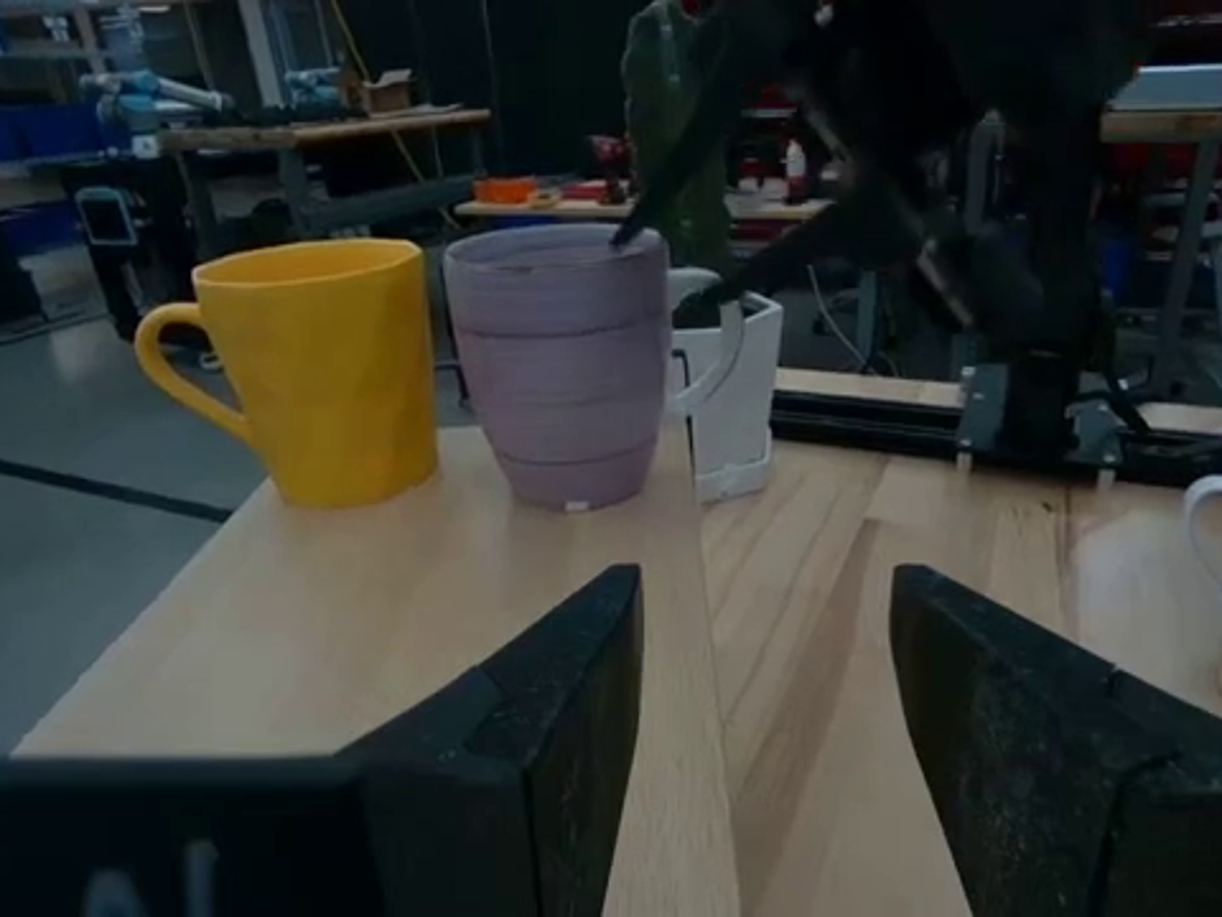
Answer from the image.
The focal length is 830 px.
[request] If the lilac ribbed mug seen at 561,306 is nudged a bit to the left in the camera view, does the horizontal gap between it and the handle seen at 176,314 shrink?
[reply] yes
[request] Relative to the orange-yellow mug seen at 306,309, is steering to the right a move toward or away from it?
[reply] away from
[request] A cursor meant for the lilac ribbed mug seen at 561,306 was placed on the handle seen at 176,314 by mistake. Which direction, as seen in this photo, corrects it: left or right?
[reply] right
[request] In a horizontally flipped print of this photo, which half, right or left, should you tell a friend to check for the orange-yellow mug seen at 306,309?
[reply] right
